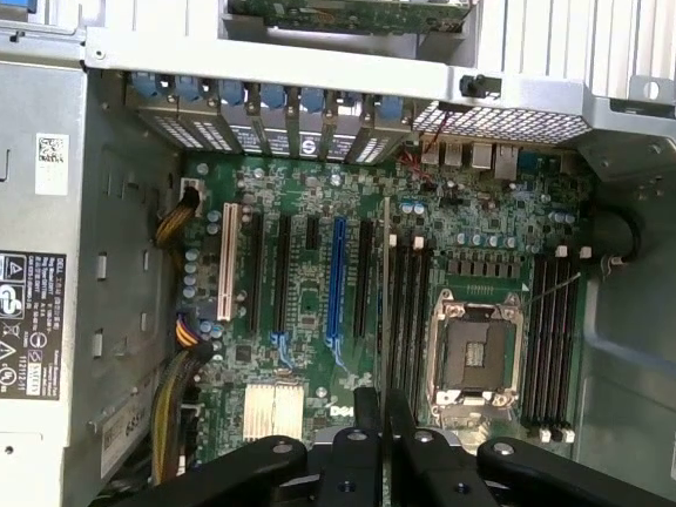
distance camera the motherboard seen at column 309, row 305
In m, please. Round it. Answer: 0.36 m
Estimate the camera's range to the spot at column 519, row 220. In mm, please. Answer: 369 mm
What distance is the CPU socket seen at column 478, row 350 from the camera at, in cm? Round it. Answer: 37 cm
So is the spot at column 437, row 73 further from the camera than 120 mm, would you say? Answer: yes
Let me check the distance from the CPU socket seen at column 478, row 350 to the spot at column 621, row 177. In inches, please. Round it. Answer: 6 in
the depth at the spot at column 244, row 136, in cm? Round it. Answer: 29 cm
